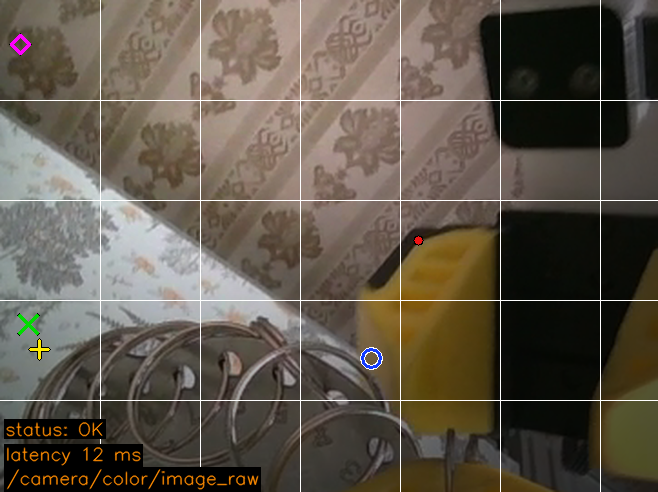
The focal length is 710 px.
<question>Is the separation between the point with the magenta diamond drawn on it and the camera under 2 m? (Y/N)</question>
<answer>Y</answer>
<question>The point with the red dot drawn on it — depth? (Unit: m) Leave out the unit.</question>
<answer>0.196</answer>
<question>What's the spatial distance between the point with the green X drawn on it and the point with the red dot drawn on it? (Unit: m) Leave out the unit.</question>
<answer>0.384</answer>
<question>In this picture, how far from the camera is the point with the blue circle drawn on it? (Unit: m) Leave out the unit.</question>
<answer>0.165</answer>
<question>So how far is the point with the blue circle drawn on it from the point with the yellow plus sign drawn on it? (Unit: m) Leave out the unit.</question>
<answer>0.386</answer>
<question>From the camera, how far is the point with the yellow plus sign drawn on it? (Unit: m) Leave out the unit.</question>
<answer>0.495</answer>
